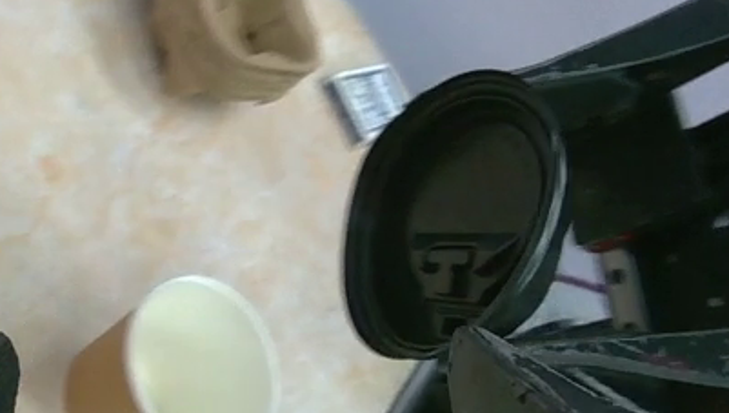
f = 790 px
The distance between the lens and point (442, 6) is 0.826 meters.
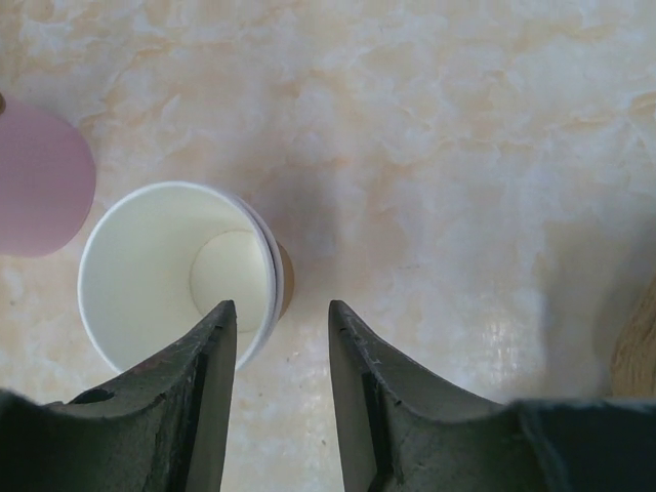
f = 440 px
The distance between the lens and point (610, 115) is 0.262 meters.
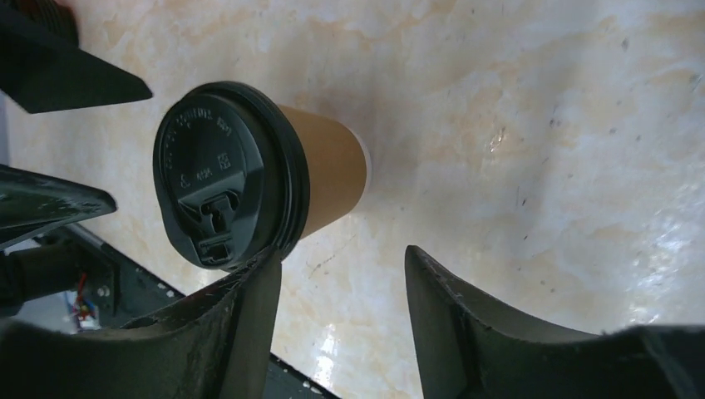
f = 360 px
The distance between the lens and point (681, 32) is 0.146 meters.
